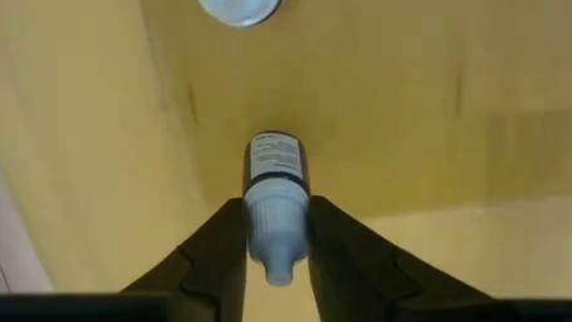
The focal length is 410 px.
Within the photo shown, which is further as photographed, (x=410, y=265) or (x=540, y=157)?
(x=540, y=157)

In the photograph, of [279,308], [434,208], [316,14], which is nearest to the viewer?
[316,14]

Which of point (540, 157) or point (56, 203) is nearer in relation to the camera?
point (540, 157)

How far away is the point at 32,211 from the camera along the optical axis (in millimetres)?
148

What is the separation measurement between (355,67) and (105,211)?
0.100m

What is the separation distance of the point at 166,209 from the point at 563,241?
0.127 meters

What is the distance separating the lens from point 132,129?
130 mm

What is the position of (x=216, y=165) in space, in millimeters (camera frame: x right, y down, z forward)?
(-23, 1, 133)

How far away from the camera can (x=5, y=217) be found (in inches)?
5.91

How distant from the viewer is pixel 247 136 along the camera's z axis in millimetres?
128

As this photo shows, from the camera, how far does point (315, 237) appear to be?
0.093 metres

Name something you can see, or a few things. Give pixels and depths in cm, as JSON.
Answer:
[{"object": "small bottle", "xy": [275, 206], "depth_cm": 9.8}]

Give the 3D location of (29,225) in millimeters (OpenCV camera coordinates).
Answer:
(-100, 25, 151)

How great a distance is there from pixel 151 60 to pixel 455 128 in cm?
9.2

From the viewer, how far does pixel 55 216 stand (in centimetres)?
14.8

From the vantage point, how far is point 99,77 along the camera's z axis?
123 mm

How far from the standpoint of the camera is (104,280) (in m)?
0.159

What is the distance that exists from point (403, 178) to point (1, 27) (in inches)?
5.28
